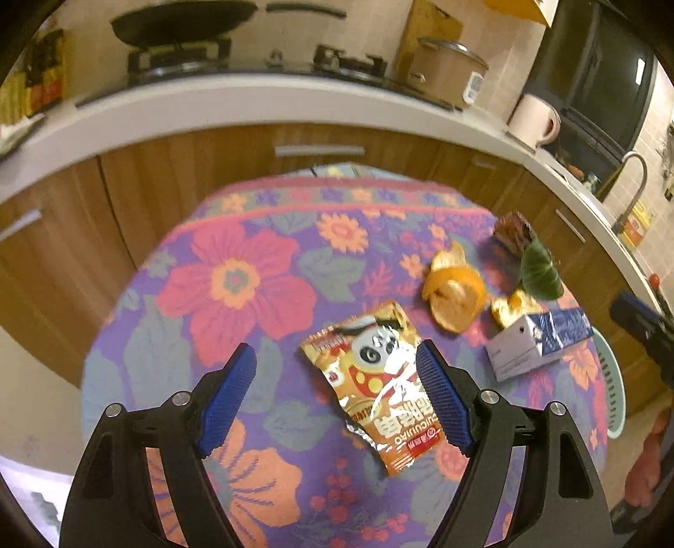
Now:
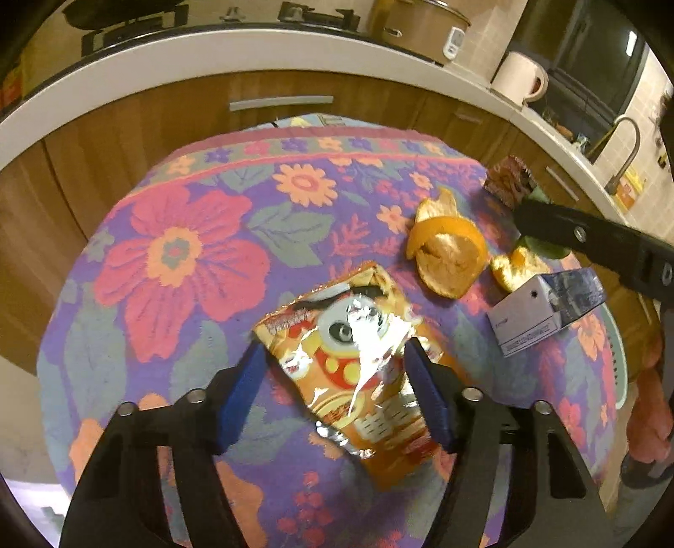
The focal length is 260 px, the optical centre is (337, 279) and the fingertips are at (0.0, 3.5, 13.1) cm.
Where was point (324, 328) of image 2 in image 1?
[356, 350]
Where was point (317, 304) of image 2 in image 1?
[350, 331]
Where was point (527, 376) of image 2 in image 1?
[517, 399]
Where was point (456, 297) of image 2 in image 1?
[459, 331]
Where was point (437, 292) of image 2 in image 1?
[444, 327]
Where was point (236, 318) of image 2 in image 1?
[289, 338]
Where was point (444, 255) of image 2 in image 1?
[452, 297]
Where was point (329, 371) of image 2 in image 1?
[358, 382]
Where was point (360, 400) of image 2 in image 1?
[379, 405]
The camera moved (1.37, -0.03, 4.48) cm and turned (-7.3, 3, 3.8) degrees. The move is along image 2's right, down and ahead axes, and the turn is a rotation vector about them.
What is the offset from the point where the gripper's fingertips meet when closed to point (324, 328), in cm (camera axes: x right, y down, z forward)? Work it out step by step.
Same point in image 1: (356, 350)
Lens distortion: too large to triangulate
Depth ≈ 12.3 cm
Right of the camera = (x − centre x) × depth ÷ focal length = (324 − 337) × 12.3 ÷ 260 = -0.6 cm
Down from the camera = (y − centre y) × depth ÷ focal length = (328 − 279) × 12.3 ÷ 260 = 2.3 cm
Offset = (right, down, depth) − fingertips = (-0.6, 2.3, 12.3) − (0.0, 3.5, 13.1) = (-0.6, -1.2, -0.8) cm
Is that point where the fingertips would close? maybe
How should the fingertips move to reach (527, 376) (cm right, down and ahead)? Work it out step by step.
Same point in image 1: (517, 399)
Lens distortion: too large to triangulate
Depth ≈ 14.5 cm
Right of the camera ≈ 14.2 cm
Down from the camera ≈ 7.3 cm
Offset = (right, down, depth) − fingertips = (14.2, 7.3, 14.5) − (0.0, 3.5, 13.1) = (14.2, 3.8, 1.4) cm
Is that point where the fingertips would close? no
